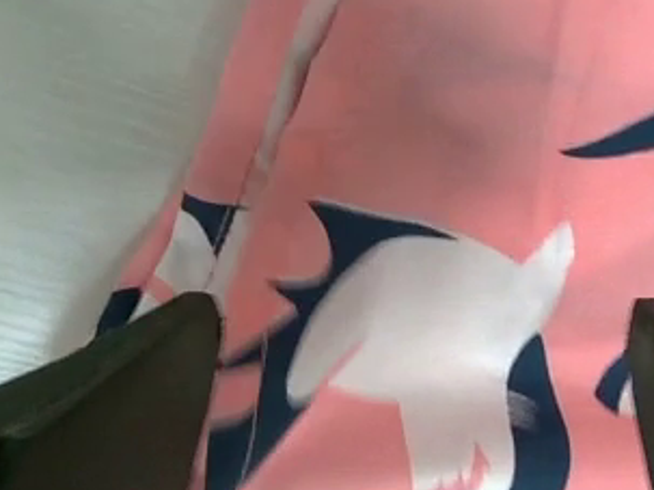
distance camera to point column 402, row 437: 23.2 cm
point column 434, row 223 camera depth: 19.8 cm
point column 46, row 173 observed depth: 18.4 cm
